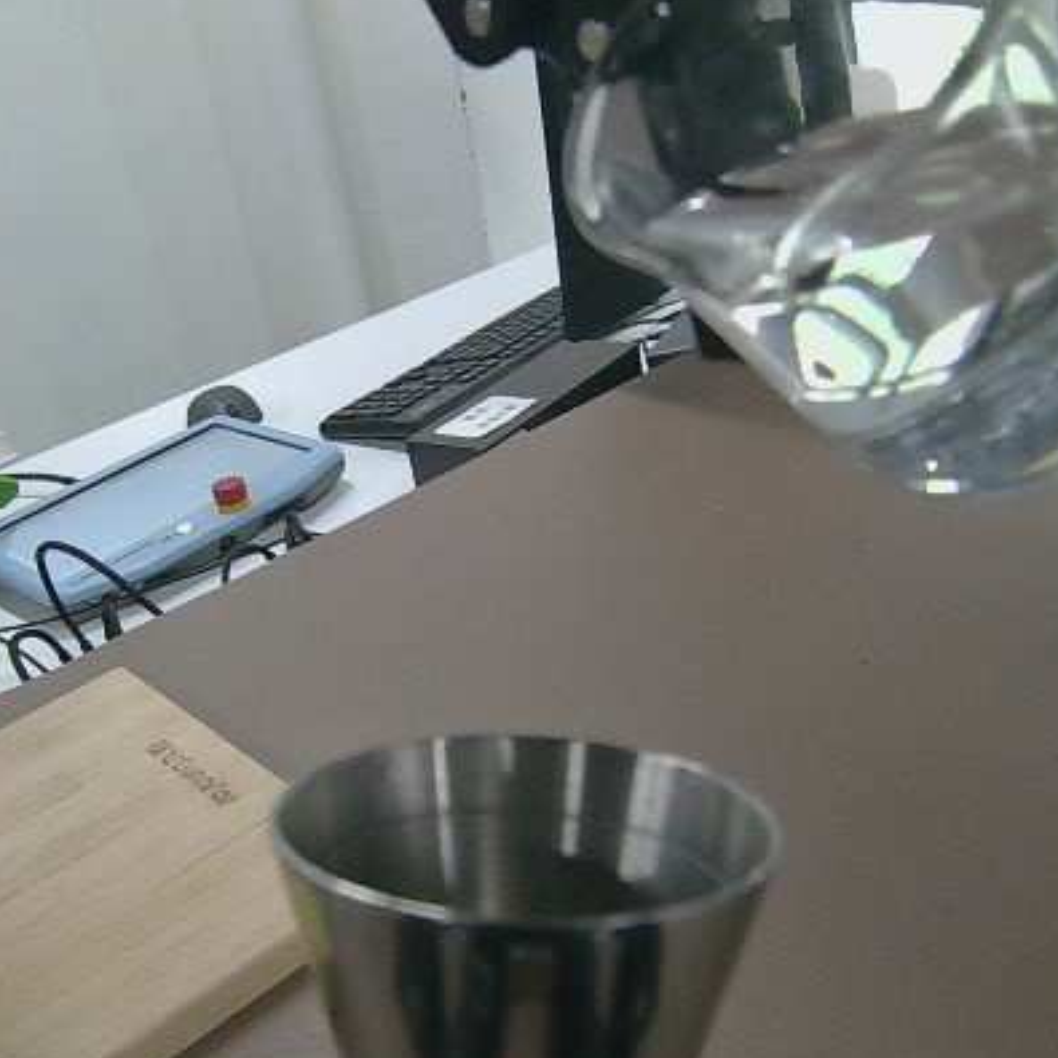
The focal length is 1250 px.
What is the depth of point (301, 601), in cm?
69.8
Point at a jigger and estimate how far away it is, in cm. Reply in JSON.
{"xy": [523, 938], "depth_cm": 9.7}
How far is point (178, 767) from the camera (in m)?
0.548
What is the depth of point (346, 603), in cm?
68.7
